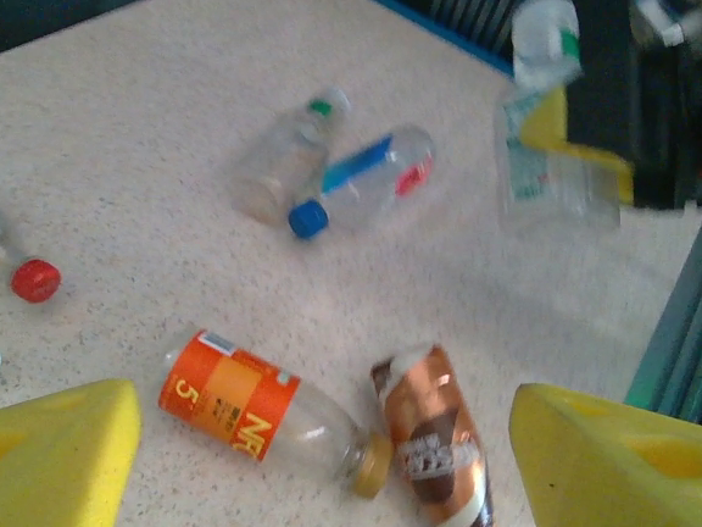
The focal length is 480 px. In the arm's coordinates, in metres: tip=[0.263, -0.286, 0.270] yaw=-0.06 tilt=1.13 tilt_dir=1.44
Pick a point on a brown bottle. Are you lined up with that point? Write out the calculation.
Brown bottle: at (434, 434)
Where the gripper would land if lowered straight down: below the image
Gap right in the image ≈ 0.098 m
Gap up in the image ≈ 0.051 m
Image right, in the arm's axes = (cos(yaw), sin(yaw)) = (cos(-0.06), sin(-0.06)) = (0.998, -0.060)
Image up, in the arm's axes = (-sin(yaw), cos(yaw)) = (0.060, 0.998)
Move = gap right × image right + gap up × image up = 0.098 × (0.998, -0.060) + 0.051 × (0.060, 0.998) = (0.101, 0.045) m
New position = tip + move = (0.263, -0.286) + (0.101, 0.045) = (0.364, -0.241) m
Distance to move = √(0.101² + 0.045²) = 0.111 m
Lined up (within 0.02 m)? 0.111 ≥ 0.02, so no
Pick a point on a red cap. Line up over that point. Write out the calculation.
Red cap: at (37, 279)
Where the gripper would land if lowered straight down: below the image
Gap right in the image ≈ -0.176 m
Gap up in the image ≈ 0.145 m
Image right, in the arm's axes = (cos(yaw), sin(yaw)) = (cos(-0.06), sin(-0.06)) = (0.998, -0.060)
Image up, in the arm's axes = (-sin(yaw), cos(yaw)) = (0.060, 0.998)
Move = gap right × image right + gap up × image up = -0.176 × (0.998, -0.060) + 0.145 × (0.060, 0.998) = (-0.167, 0.155) m
New position = tip + move = (0.263, -0.286) + (-0.167, 0.155) = (0.096, -0.131) m
Distance to move = √((-0.167)² + 0.155²) = 0.228 m
Lined up before the move (within 0.02 m)? 0.228 ≥ 0.02, so no
